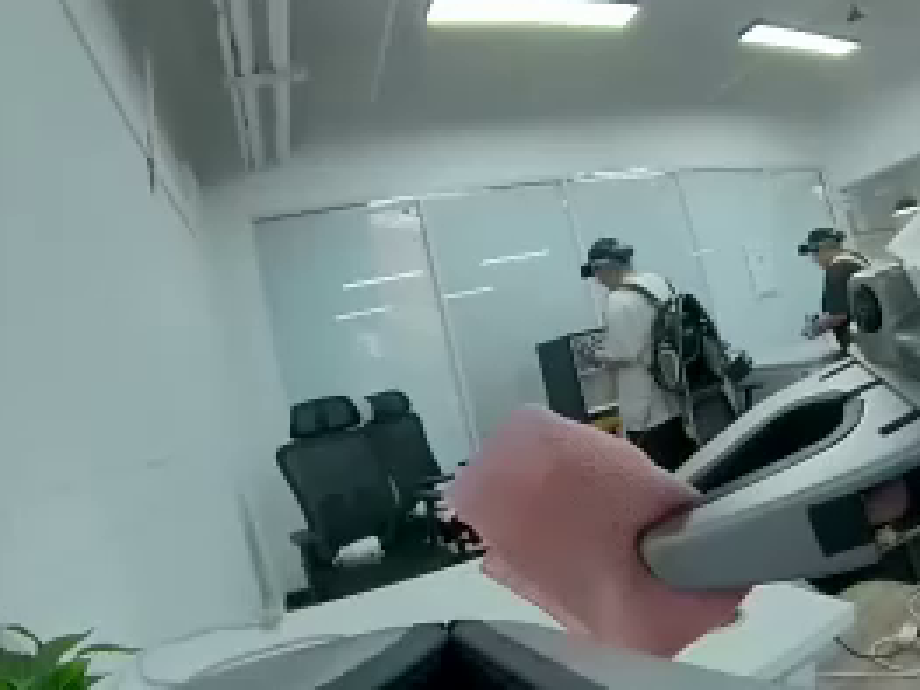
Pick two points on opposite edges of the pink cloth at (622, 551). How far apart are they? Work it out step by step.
Physical span ~ 11.3 cm
Opposite edges: (479, 454), (725, 622)
Span in the image = sqrt((725 - 479)**2 + (622 - 454)**2) = 298 px
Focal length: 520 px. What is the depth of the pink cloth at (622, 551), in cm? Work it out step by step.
Distance from the camera = focal length * physical span / span in the image = 520 * 11.3 / 298 = 19.7 cm
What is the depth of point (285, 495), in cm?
300.9
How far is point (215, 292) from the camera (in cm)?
291.6
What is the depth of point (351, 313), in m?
3.211
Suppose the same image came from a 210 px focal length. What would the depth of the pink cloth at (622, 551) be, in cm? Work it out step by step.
Distance from the camera = focal length * physical span / span in the image = 210 * 11.3 / 298 = 8.0 cm
